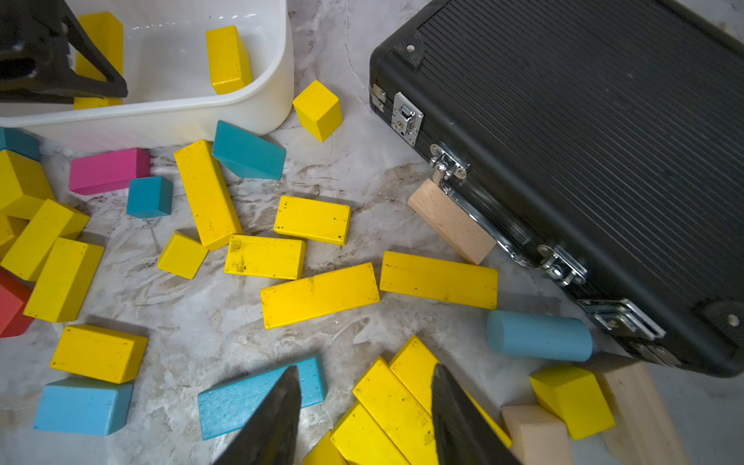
[request] Do you know how far the fingertips are from the yellow block at (213, 209)? Measure in metres. Number only.
[reply] 0.193
[request] Do you know how far the fingertips are from the small teal cube at (151, 191)? Measure in metres. Number only.
[reply] 0.245
[request] Do you know how far the fingertips are from the black case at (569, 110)? Measure in metres. Number only.
[reply] 0.210
[request] Do you know how far the fingertips are from the yellow bar at (298, 301)? Measure in metres. Number only.
[reply] 0.120
